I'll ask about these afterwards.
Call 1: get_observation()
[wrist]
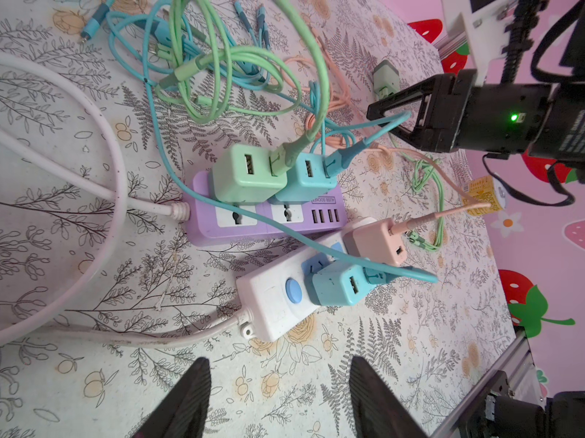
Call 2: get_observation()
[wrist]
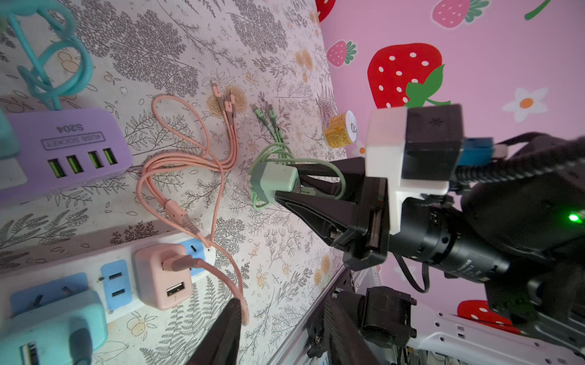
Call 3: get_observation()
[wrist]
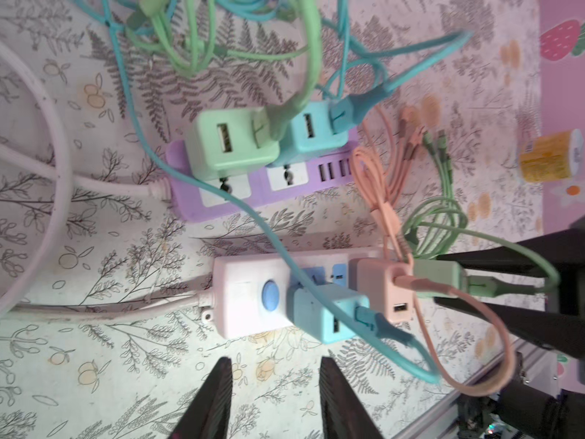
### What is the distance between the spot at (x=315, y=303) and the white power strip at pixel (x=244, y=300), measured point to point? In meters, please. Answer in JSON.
{"result_m": 0.049}

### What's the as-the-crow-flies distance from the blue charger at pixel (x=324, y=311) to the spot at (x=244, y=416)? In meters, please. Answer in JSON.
{"result_m": 0.127}

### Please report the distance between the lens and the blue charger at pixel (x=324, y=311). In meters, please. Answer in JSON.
{"result_m": 0.149}

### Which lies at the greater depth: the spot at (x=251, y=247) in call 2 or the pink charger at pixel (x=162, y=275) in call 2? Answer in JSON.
{"result": "spot at (x=251, y=247) in call 2"}

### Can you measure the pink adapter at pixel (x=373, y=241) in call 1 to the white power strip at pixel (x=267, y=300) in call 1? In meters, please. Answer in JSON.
{"result_m": 0.109}

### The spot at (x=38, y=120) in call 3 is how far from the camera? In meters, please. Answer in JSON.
{"result_m": 0.135}

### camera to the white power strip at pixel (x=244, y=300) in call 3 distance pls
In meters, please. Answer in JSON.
{"result_m": 0.166}

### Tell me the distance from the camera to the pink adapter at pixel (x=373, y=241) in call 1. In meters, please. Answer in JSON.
{"result_m": 0.228}

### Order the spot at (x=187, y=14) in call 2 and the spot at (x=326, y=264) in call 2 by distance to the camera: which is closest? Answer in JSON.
{"result": "spot at (x=187, y=14) in call 2"}

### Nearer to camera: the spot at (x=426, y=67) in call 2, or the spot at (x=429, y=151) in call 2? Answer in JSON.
{"result": "spot at (x=429, y=151) in call 2"}

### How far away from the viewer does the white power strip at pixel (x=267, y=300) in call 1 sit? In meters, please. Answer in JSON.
{"result_m": 0.190}

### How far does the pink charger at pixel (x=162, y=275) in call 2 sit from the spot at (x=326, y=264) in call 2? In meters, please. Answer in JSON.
{"result_m": 0.372}

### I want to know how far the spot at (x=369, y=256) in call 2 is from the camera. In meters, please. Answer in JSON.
{"result_m": 0.166}

